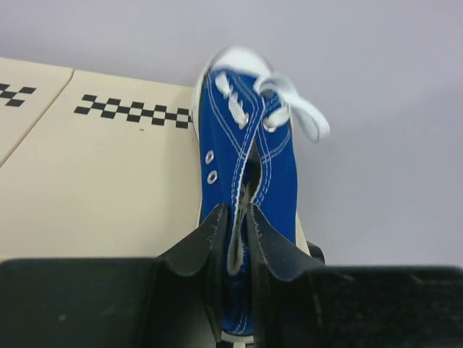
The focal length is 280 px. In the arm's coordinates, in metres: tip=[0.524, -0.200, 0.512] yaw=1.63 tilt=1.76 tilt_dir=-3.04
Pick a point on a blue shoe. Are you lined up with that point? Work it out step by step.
Blue shoe: pixel (244, 103)
Spot straight below the gripper: (237, 210)
Gap right in the image: about -0.003 m
Gap up in the image: about 0.063 m
Image right, in the arm's axes = (cos(yaw), sin(yaw)) = (cos(1.63), sin(1.63)) = (-0.059, 0.998)
Image up, in the arm's axes = (-sin(yaw), cos(yaw)) = (-0.998, -0.059)
Move = gap right * image right + gap up * image up = -0.003 * (-0.059, 0.998) + 0.063 * (-0.998, -0.059) = (-0.063, -0.007) m
New position = tip + move = (0.524, -0.200) + (-0.063, -0.007) = (0.461, -0.207) m
Distance to move = sqrt((-0.063)^2 + (-0.007)^2) = 0.063 m
Lined up (within 0.02 m)? 0.063 >= 0.02, so no
